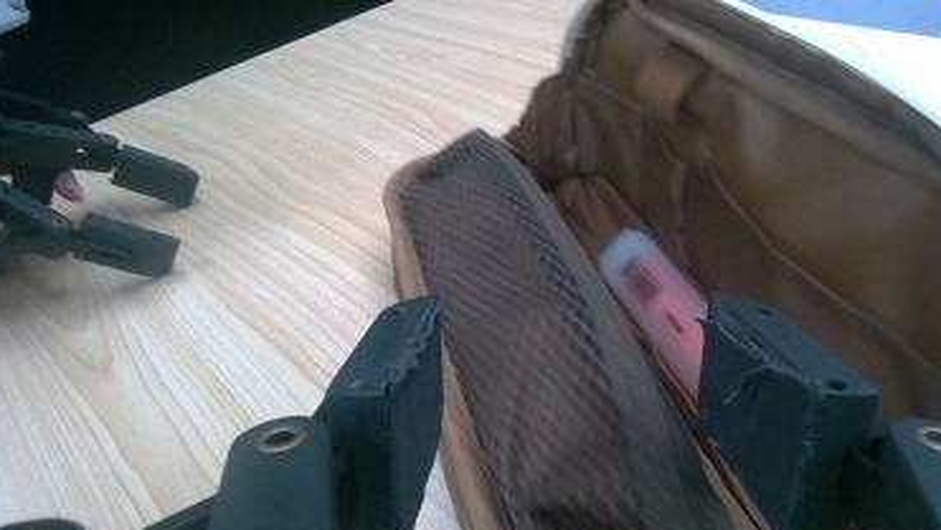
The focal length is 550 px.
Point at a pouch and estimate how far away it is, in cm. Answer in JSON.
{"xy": [703, 135], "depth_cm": 17.2}
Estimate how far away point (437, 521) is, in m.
0.176
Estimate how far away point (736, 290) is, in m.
0.179
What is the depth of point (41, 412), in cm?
22.8
